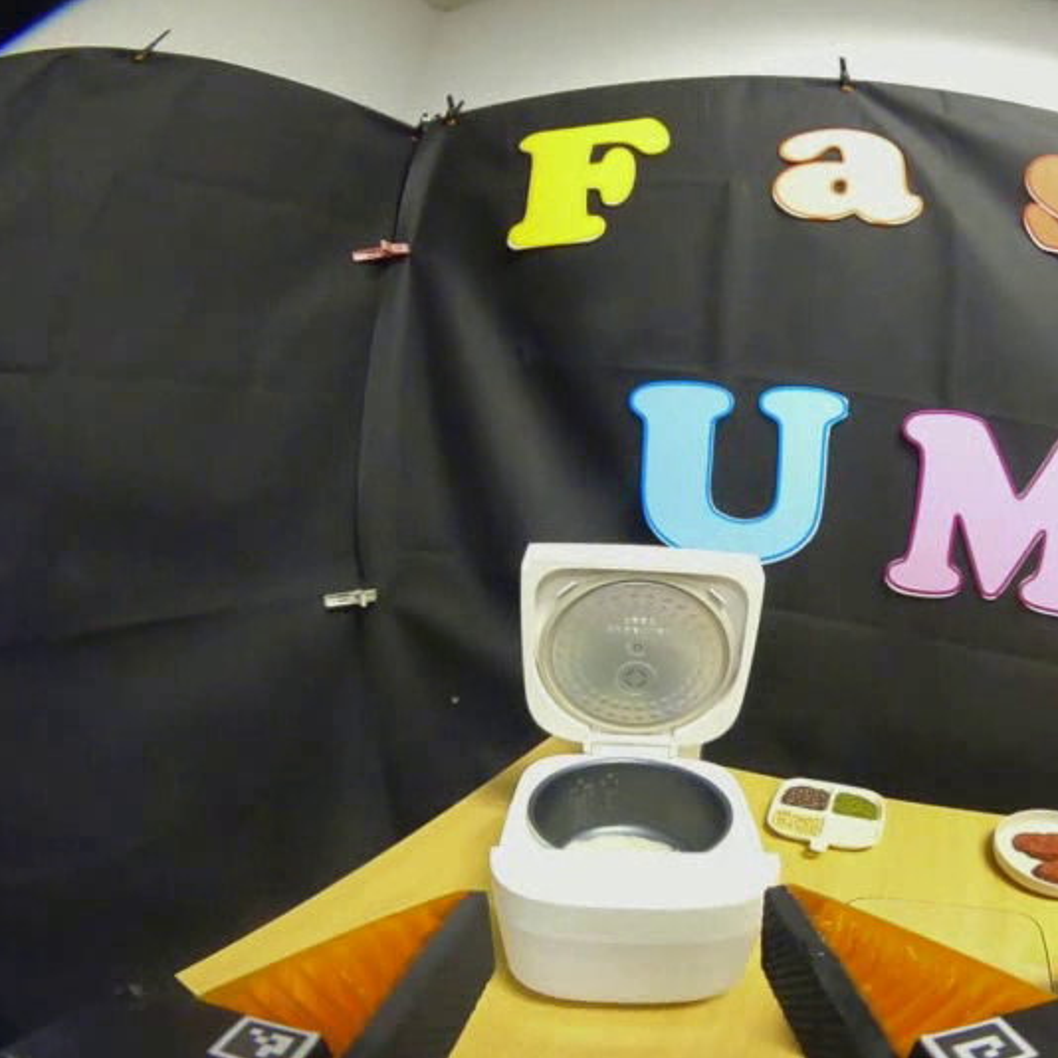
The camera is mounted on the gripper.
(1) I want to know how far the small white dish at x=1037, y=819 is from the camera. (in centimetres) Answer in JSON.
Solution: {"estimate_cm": 73.4}
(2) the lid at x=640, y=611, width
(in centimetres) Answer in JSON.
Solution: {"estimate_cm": 23.5}
